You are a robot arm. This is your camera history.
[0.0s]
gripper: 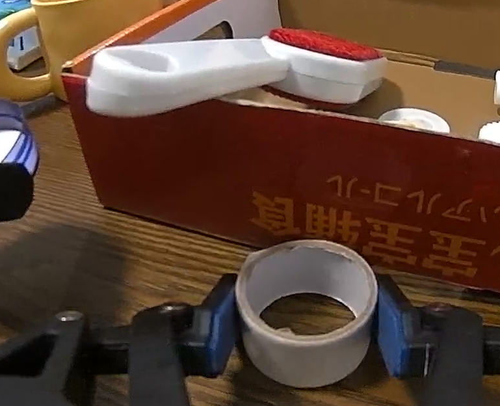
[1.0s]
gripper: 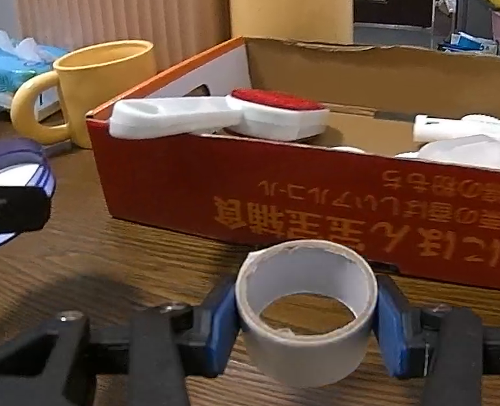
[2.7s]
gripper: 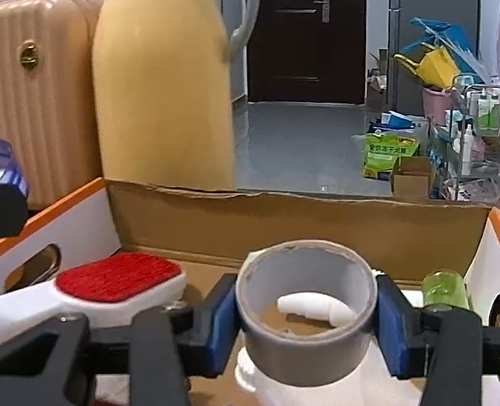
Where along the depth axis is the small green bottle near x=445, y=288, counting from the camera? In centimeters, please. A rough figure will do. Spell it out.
thirty centimetres
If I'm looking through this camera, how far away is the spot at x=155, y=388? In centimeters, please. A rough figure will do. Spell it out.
seven centimetres
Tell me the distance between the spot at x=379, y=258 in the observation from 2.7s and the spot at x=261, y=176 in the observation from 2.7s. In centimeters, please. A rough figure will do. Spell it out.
two hundred sixty-three centimetres
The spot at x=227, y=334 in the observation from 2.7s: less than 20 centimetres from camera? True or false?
true
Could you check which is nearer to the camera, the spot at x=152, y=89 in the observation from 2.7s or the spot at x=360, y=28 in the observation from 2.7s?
the spot at x=152, y=89 in the observation from 2.7s
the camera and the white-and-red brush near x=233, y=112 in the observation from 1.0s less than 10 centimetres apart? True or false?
false
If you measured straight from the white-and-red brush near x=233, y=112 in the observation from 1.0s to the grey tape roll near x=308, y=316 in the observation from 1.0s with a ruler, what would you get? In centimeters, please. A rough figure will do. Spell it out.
thirteen centimetres
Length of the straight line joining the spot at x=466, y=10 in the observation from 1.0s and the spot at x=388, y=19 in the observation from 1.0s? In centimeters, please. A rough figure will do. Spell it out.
one hundred seventy-four centimetres
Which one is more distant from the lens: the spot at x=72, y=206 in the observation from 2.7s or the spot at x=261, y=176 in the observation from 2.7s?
the spot at x=261, y=176 in the observation from 2.7s
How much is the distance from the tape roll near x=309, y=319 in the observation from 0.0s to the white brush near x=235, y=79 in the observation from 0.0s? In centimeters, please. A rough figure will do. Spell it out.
eight centimetres
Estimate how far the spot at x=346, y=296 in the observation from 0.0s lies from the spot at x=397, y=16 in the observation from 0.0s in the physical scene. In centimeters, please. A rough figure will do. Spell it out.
twenty-five centimetres
